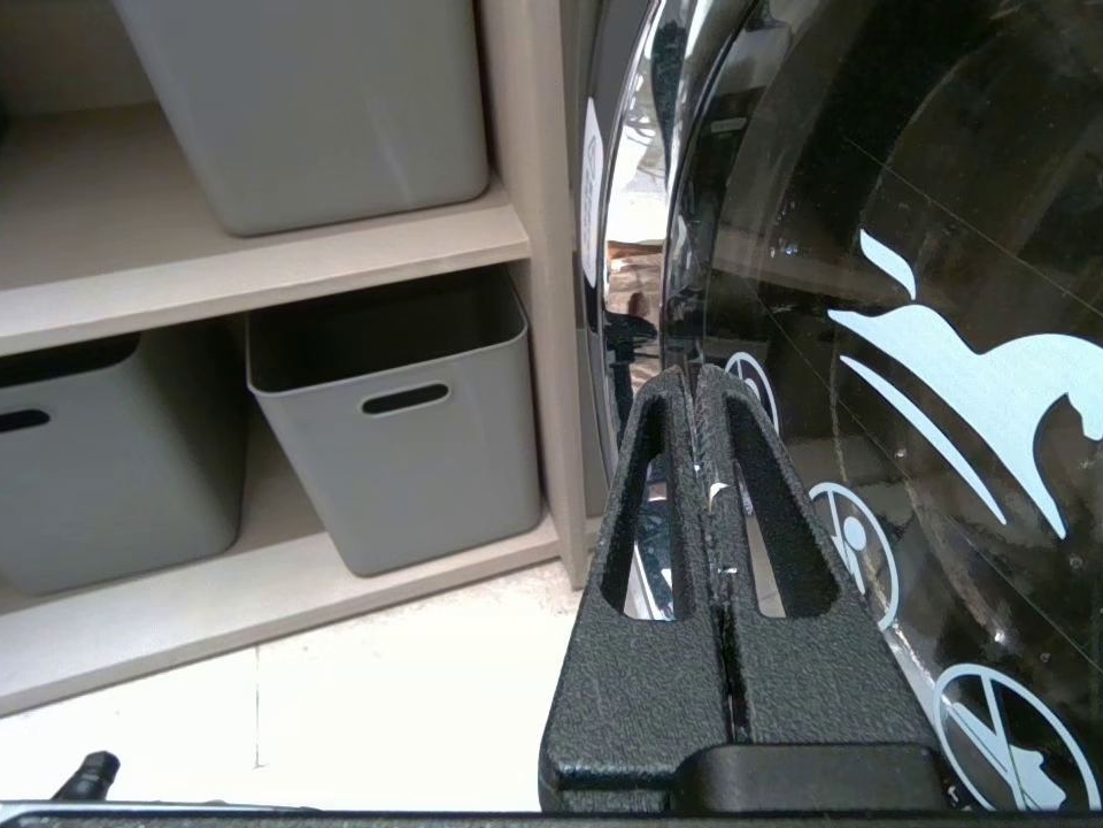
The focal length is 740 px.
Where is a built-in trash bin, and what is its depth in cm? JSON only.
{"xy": [441, 487], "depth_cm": 77.1}
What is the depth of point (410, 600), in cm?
85.6
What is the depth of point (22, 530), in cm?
73.6
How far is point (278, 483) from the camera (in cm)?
91.8
